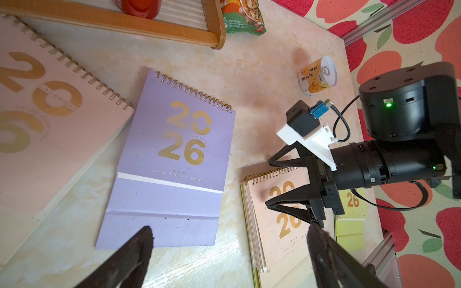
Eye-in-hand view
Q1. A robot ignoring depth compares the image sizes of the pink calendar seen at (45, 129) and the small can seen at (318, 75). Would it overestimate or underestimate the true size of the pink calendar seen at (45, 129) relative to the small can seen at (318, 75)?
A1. overestimate

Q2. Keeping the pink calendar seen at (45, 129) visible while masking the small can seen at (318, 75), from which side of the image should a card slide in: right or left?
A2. right

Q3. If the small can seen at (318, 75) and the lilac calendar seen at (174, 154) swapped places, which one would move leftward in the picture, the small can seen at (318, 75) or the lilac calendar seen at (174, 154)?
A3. the small can

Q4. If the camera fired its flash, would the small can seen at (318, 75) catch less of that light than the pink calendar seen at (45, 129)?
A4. yes

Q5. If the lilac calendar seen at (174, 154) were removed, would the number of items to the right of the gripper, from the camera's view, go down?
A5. no

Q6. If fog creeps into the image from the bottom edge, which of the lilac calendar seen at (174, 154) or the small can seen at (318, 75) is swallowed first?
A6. the lilac calendar

